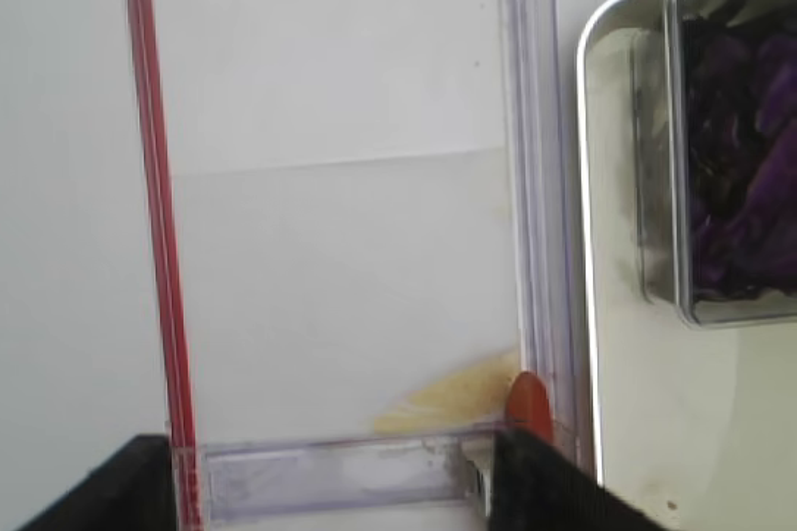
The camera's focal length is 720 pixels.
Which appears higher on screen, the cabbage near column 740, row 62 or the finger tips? In the 2D image, the cabbage near column 740, row 62 appears higher than the finger tips.
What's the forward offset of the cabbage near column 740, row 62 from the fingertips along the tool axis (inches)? The cabbage near column 740, row 62 is 8.0 in ahead.
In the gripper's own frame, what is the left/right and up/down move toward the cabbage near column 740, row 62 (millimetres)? Go 166 mm right and 60 mm up.
